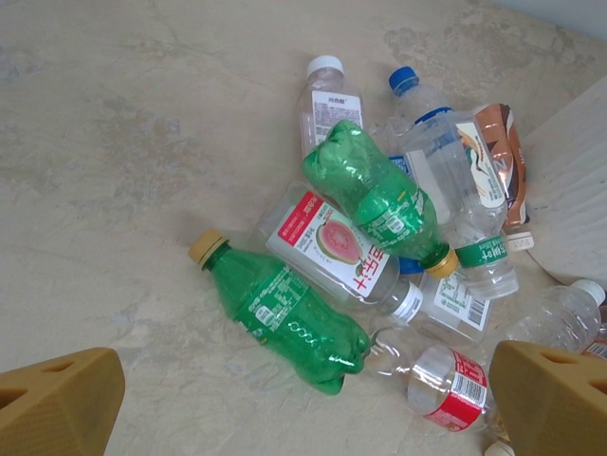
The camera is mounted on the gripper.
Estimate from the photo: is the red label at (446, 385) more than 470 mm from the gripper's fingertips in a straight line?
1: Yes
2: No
2: No
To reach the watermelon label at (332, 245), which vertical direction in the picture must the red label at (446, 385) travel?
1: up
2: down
1: up
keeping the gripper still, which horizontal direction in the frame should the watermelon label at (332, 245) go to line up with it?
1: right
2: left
2: left
